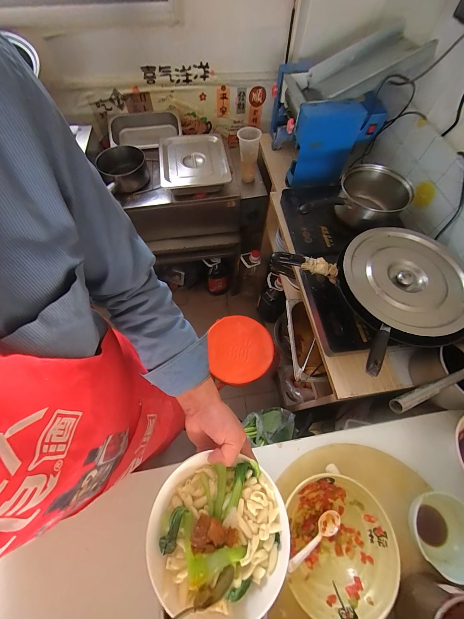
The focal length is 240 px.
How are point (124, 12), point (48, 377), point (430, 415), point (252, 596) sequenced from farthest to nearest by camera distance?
1. point (124, 12)
2. point (430, 415)
3. point (252, 596)
4. point (48, 377)

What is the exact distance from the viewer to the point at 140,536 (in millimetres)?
483

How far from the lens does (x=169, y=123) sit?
3.401ft

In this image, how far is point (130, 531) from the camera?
0.485m

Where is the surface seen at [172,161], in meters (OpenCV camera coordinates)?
(-0.223, -0.554, 0.902)

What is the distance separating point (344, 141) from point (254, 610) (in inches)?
40.80

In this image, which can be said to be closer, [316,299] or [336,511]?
[336,511]

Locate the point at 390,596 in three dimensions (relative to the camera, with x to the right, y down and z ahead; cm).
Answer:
(24.0, 43.3, 36.3)

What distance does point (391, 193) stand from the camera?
67.5cm

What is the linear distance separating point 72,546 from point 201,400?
1.365 ft

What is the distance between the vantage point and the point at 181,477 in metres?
0.334

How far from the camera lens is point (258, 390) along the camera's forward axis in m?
1.197

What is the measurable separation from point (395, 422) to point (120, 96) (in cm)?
143.7

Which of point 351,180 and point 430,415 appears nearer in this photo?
point 430,415

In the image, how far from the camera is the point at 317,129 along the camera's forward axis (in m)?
0.699

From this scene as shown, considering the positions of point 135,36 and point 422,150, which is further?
point 135,36

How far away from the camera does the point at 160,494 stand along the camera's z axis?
32.1 cm

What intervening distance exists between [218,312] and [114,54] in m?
1.179

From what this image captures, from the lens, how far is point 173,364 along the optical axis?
35.6 cm

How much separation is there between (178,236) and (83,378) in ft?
2.942

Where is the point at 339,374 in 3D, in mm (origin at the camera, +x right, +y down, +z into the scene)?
(265, 161, 592)

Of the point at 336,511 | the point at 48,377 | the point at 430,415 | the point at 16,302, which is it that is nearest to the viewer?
the point at 16,302

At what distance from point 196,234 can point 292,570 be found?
1036 millimetres
